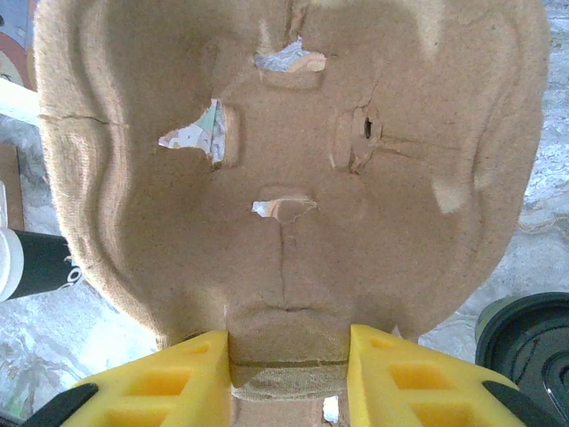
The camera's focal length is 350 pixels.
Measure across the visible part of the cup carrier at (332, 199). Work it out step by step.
Real size ≈ 10.5 cm
Opposite edges: (54, 199), (522, 199)
Size in the image = 522 − 54 = 468 px
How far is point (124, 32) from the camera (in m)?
0.071
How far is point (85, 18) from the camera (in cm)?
6.6
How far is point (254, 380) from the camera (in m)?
0.087
